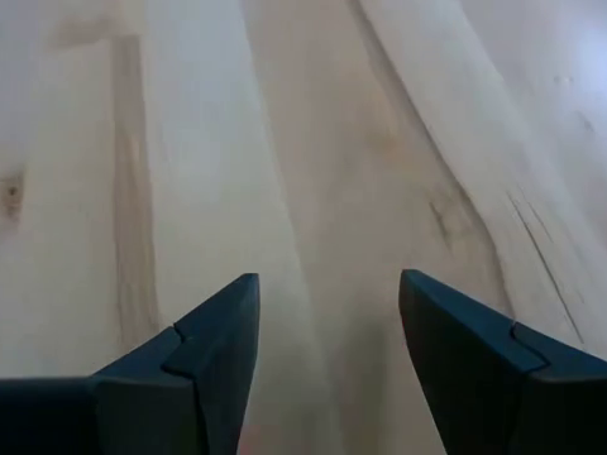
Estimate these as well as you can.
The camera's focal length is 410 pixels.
I'm trying to figure out if point (x=225, y=224) or point (x=350, y=44) is closer to the camera. Which? Point (x=225, y=224).
What's the distance to point (x=27, y=322) from the camera position? A rough figure will do. 5 inches.
Check whether the distance from the camera to point (x=146, y=334) exceeds 6 inches. Return a boolean. False
Using depth, how far is point (x=350, y=44) from point (x=38, y=411)? A rough figure will do. 6 inches.
camera to point (x=71, y=143) distance pls
A rough figure will do. 6 inches.
distance camera point (x=182, y=46)
A rough figure will do. 7 inches.
Estimate the true distance between point (x=182, y=46) and point (x=27, y=322). A rough figure will do. 5 inches.
How distant is point (x=71, y=143) from point (x=225, y=224)? A rough figure will do. 3 inches.
